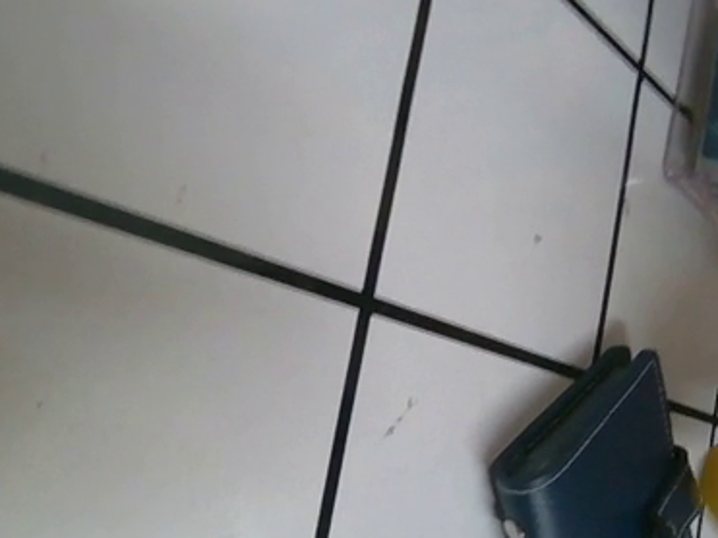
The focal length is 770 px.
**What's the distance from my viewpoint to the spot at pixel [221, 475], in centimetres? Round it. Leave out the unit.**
14

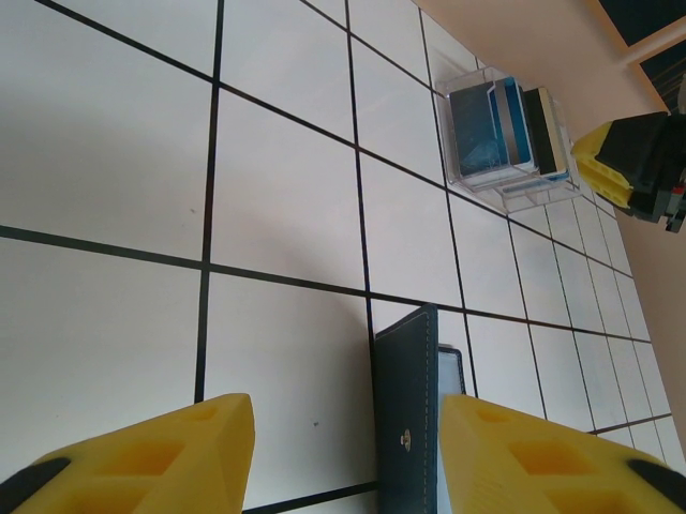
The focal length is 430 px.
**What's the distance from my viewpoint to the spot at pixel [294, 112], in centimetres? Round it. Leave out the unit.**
25

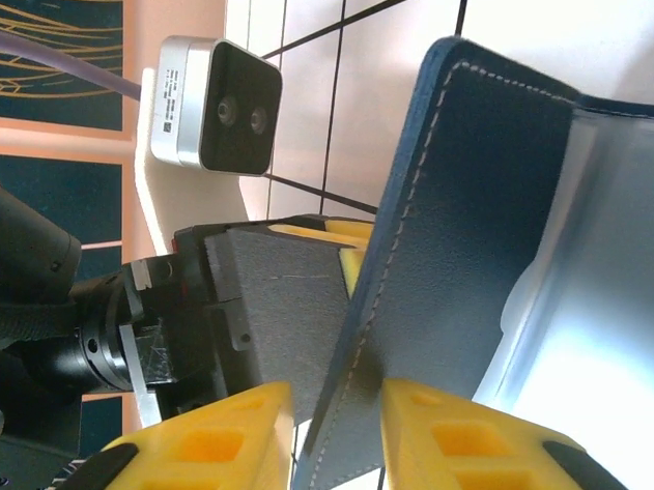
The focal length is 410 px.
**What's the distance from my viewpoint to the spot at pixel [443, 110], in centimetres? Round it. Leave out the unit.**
7

